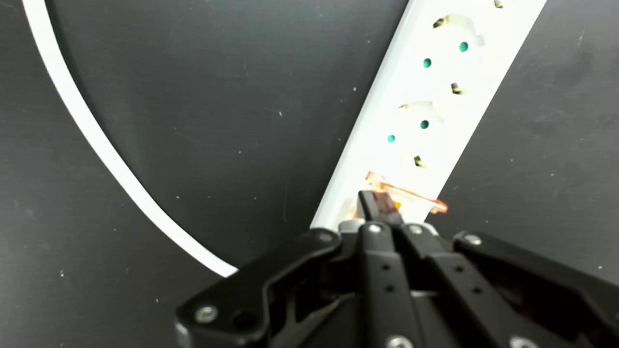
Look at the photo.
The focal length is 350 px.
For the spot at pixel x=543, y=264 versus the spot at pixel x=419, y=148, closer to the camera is the spot at pixel x=543, y=264.
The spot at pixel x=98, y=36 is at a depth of 19 centimeters.
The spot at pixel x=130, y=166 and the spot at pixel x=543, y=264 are 22 centimeters apart.
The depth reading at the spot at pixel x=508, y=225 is 24 centimeters.
